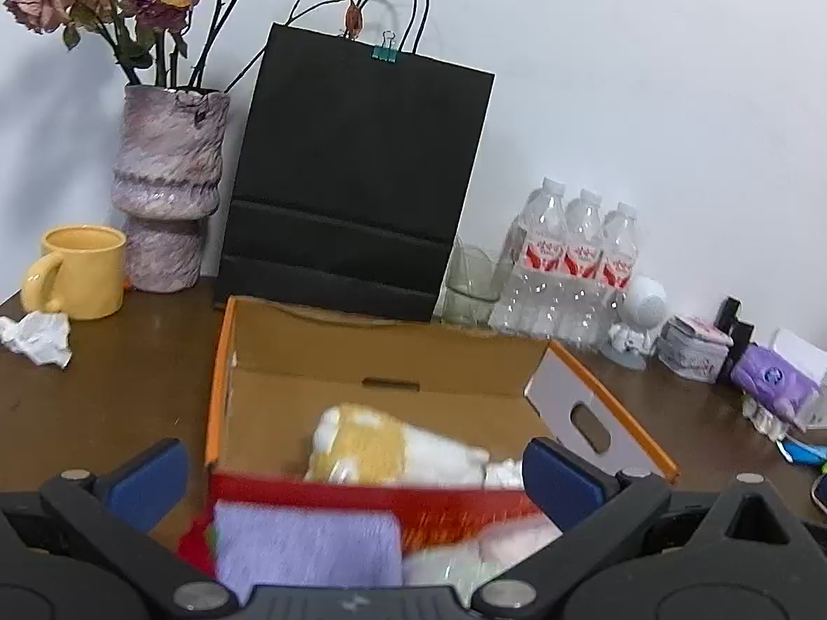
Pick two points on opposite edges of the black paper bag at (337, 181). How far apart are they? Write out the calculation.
Physical size ≈ 25.2 cm
Endpoints: (239, 159), (462, 210)
Apparent size = √((462 − 239)² + (210 − 159)²) = 229 px
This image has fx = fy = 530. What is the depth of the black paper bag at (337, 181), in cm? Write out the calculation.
Distance = focal length × physical size / apparent size = 530 × 25.2 / 229 = 58.3 cm
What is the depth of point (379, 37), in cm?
60.1
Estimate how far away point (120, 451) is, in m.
0.340
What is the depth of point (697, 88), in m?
0.630
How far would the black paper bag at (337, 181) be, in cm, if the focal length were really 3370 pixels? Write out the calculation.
Distance = focal length × physical size / apparent size = 3370 × 25.2 / 229 = 370.8 cm
